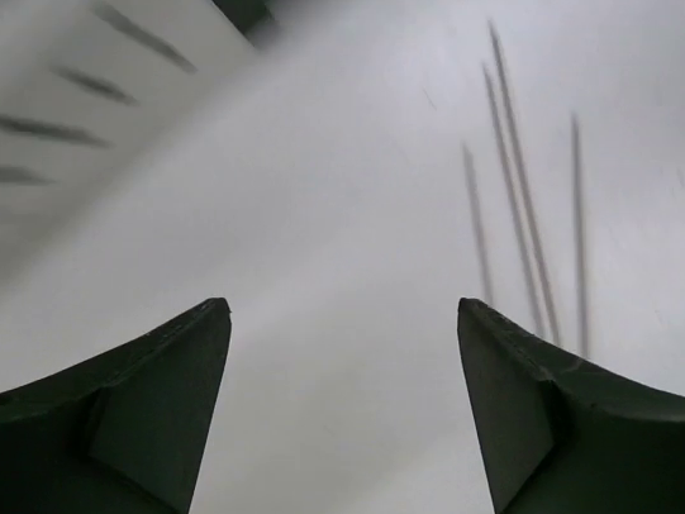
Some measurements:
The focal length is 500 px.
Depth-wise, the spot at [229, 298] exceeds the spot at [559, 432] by 24.1 cm.
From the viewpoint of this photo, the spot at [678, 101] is 27.5 cm away.
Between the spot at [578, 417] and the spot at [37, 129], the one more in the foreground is the spot at [578, 417].
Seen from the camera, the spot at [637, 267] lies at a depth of 28.9 cm.
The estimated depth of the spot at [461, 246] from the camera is 29.8 cm.
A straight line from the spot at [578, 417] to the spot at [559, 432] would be 0.8 cm long.
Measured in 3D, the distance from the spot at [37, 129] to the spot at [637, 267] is 34.2 cm.
